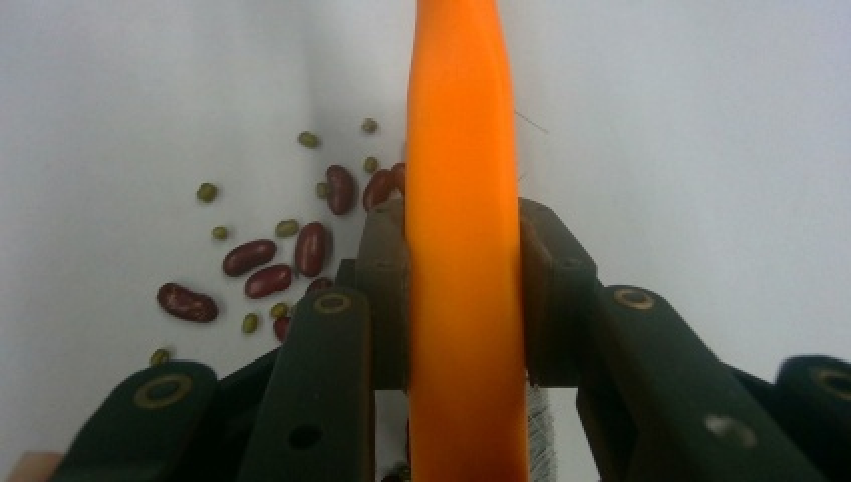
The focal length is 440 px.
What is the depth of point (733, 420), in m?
0.05
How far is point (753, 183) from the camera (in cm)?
18.8
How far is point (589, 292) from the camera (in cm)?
7.5
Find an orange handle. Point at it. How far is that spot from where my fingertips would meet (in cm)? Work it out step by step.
Where the fingertips would meet: pixel (459, 266), depth ≈ 11.2 cm
Orange handle: pixel (462, 229), depth ≈ 7.4 cm
Ahead = object depth − fingertip depth = 7.4 − 11.2 = -3.8 cm
Right of the fingertips ≈ -0.2 cm
Down from the fingertips ≈ -0.8 cm
Straight-line distance = √(ahead² + right² + down²) = √((-3.8)² + (-0.2)² + (-0.8)²) = 3.9 cm
